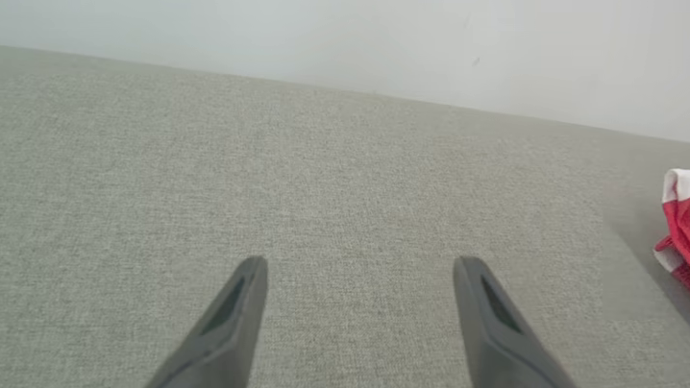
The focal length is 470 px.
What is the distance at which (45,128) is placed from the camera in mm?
258

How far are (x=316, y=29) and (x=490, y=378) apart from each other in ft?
1.62

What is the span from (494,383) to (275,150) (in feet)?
0.73

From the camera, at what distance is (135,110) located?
11.52 inches

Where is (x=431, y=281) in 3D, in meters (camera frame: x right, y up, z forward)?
(0.041, -0.042, 0.221)

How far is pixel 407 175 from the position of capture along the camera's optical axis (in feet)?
0.95

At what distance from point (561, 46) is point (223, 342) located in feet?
2.01

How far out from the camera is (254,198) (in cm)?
24.2

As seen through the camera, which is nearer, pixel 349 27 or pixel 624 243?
pixel 624 243

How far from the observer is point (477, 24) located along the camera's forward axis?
54.6 centimetres

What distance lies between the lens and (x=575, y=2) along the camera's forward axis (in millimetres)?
548

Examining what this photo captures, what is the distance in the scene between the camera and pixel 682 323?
23.9cm

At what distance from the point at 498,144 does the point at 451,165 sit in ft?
0.23

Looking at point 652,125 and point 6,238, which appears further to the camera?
point 652,125

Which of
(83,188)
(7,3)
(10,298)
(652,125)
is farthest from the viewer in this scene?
(652,125)

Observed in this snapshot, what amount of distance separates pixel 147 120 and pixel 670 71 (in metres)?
0.66

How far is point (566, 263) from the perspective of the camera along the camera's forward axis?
0.839ft

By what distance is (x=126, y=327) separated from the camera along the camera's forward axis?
172 millimetres

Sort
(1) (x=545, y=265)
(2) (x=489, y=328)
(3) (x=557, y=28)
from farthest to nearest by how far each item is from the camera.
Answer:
(3) (x=557, y=28) > (1) (x=545, y=265) > (2) (x=489, y=328)

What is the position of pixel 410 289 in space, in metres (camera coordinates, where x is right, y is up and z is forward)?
(0.031, -0.044, 0.214)

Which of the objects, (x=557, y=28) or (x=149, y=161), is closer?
(x=149, y=161)

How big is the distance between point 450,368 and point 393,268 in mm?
54

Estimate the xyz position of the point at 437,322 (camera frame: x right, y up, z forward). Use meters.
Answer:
(0.041, -0.056, 0.203)
